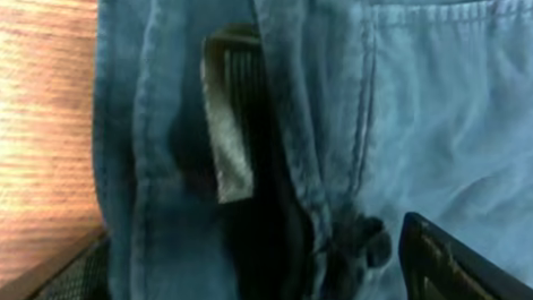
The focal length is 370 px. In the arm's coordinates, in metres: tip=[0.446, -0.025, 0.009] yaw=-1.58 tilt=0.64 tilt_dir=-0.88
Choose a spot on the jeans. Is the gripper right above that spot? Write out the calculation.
Jeans: pixel (439, 8)
Spot straight below the gripper: (244, 214)
Error right in the image ≈ 0.098 m
Error up in the image ≈ 0.071 m
Image right, in the arm's axes = (cos(yaw), sin(yaw)) = (cos(-1.58), sin(-1.58)) = (-0.009, -1.000)
Image up, in the arm's axes = (-sin(yaw), cos(yaw)) = (1.000, -0.009)
Move = error right * image right + error up * image up = 0.098 * (-0.009, -1.000) + 0.071 * (1.000, -0.009) = (0.070, -0.099) m
Target = tip + move = (0.446, -0.025) + (0.070, -0.099) = (0.516, -0.124) m
Distance to move = sqrt(0.070^2 + (-0.099)^2) = 0.121 m
Lined up (within 0.02 m)? 0.121 >= 0.02, so no
